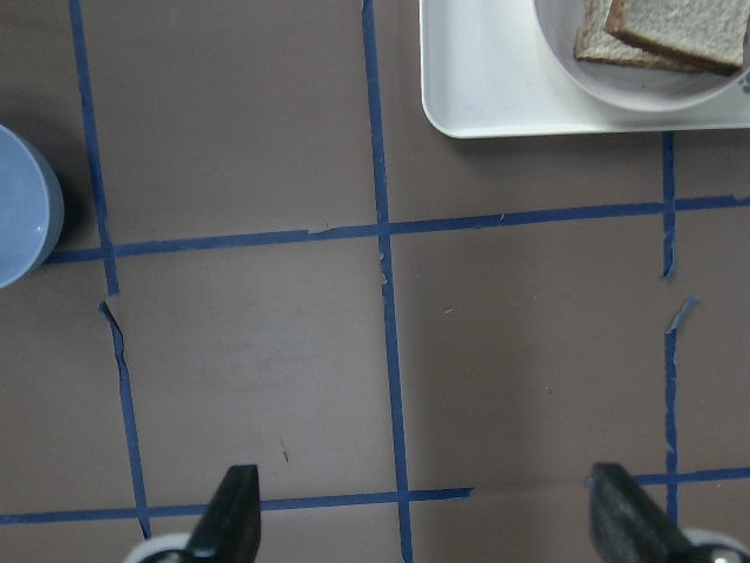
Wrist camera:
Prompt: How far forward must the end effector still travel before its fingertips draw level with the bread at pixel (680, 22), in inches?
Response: 10.5 in

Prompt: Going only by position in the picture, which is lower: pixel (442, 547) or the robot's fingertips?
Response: Pixel (442, 547)

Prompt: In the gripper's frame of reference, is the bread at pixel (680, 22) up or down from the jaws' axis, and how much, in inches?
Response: 8.7 in up

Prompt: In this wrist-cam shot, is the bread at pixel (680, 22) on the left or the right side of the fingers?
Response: Right

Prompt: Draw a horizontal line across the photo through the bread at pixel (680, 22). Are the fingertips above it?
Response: No

